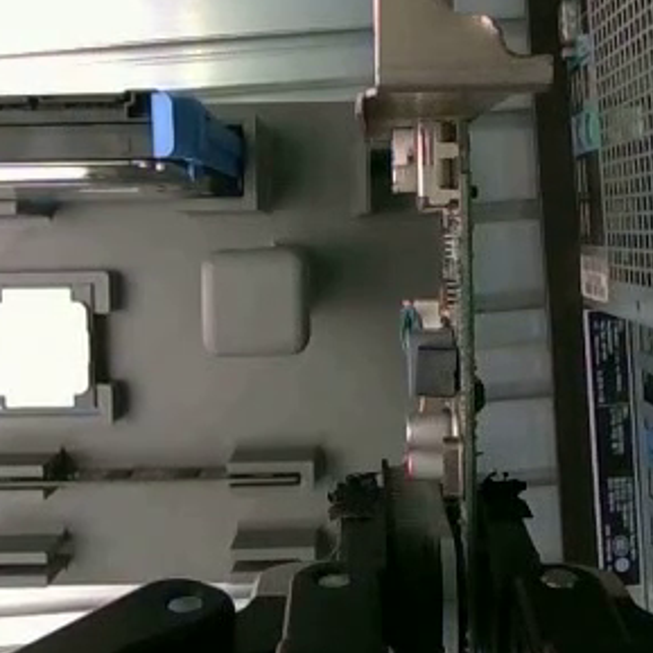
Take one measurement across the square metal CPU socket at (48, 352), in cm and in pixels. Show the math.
Actual span: about 6.1 cm
Endpoints: (48, 274), (48, 421)
Apparent span = 421 - 274 = 147 px
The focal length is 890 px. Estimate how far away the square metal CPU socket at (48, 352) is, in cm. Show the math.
Distance from the camera = focal length * actual span / apparent span = 890 * 6.1 / 147 = 36.9 cm
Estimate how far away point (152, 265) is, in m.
0.383
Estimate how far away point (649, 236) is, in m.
0.283
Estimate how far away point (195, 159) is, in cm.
23.8
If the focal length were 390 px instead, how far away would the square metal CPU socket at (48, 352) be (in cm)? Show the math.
Distance from the camera = focal length * actual span / apparent span = 390 * 6.1 / 147 = 16.2 cm
